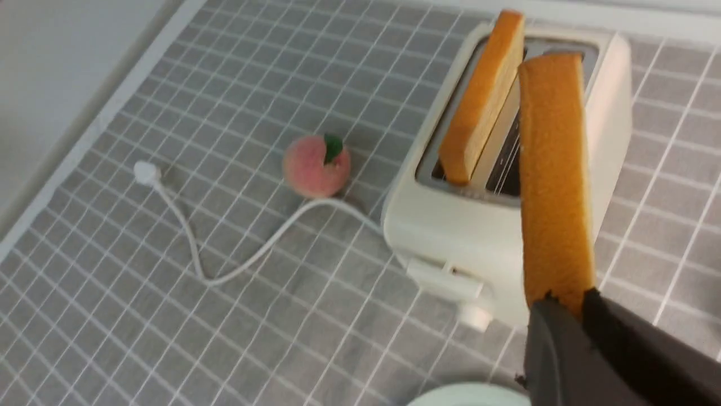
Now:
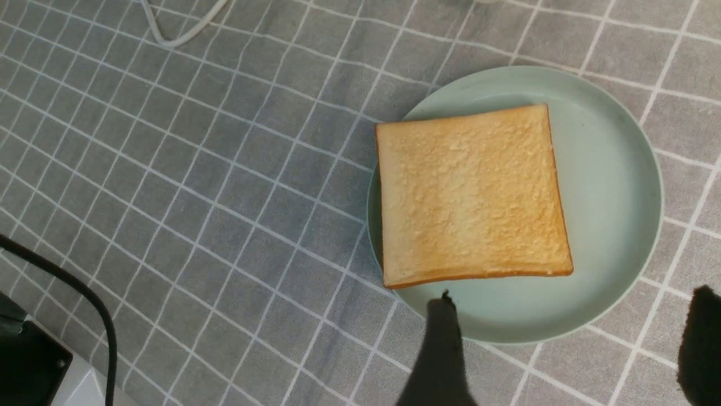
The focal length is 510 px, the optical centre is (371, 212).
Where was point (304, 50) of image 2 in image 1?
[323, 316]
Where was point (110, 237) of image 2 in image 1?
out of view
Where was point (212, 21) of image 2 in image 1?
[248, 268]
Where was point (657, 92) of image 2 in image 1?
out of view
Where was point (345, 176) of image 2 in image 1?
out of view
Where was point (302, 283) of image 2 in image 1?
out of view
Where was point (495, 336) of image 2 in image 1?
out of view
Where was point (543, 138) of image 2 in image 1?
out of view
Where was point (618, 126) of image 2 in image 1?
out of view
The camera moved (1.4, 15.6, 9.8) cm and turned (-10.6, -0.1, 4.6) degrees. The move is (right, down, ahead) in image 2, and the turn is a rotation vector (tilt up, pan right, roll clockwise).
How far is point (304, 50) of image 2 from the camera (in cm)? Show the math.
Match in image 1: (323, 316)
Lens distortion: small
Without the rotation = (323, 316) rotated by (10.6, 0.1, -4.6) degrees = (329, 224)
Disparity in y = 224 − 50 = 174 px
Pixels from centre = 224 − 212 = 12 px
Depth = (focal length × move down − pixels from centre × move ahead) ÷ disparity = (510 × 15.6 − 12 × 9.8) ÷ 174 = (7956 − 117.6) ÷ 174 = 7838.4 ÷ 174 = 45.0 cm
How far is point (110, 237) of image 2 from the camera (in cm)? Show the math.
Match in image 1: out of view, so can't triangulate
Estimated depth ≈ 49.9 cm
